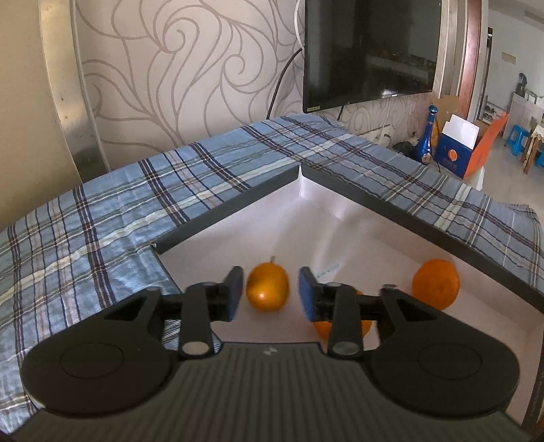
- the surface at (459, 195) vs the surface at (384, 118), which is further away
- the surface at (384, 118)
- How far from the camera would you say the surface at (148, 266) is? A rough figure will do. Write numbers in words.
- nine inches
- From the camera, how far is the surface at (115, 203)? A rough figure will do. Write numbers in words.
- eleven inches
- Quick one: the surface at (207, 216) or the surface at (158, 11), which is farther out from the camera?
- the surface at (158, 11)
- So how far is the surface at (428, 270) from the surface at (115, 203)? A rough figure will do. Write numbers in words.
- fourteen inches
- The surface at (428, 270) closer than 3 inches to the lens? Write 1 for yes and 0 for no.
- 0
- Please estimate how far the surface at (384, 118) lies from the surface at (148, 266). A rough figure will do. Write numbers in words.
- forty-three inches
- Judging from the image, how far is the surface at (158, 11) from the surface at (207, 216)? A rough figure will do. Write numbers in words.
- seventeen inches
